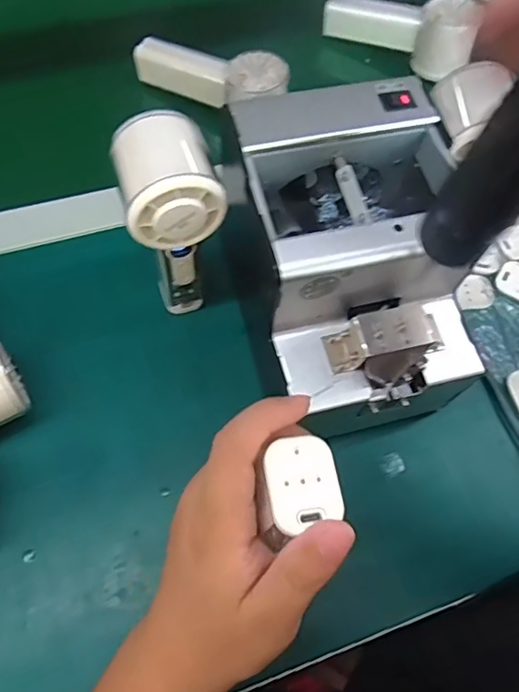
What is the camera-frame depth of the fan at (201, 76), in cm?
49.4
